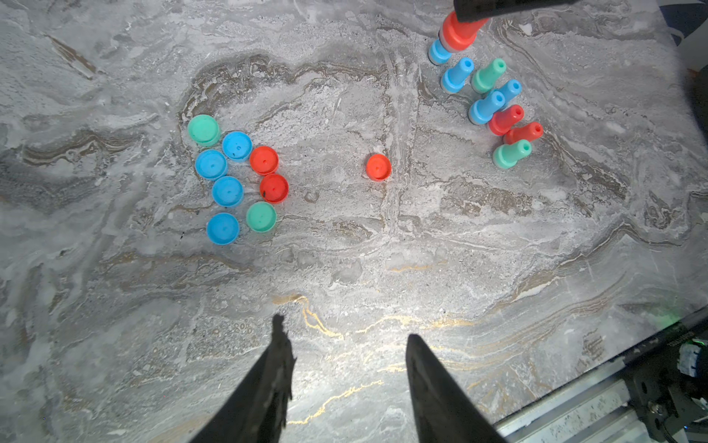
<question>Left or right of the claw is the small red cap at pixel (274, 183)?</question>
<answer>left</answer>
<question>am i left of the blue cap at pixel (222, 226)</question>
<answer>no</answer>
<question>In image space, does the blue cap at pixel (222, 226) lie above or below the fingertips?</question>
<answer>above</answer>
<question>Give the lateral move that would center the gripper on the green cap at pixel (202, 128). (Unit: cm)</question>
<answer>left by 13.4</answer>
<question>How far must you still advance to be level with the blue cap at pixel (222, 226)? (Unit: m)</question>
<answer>0.127</answer>
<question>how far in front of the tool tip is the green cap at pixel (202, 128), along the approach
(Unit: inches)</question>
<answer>6.8</answer>
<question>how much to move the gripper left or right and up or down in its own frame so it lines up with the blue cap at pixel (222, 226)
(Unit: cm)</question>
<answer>left by 11.2 and down by 2.4</answer>
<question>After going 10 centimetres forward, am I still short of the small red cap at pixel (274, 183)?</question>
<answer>yes</answer>
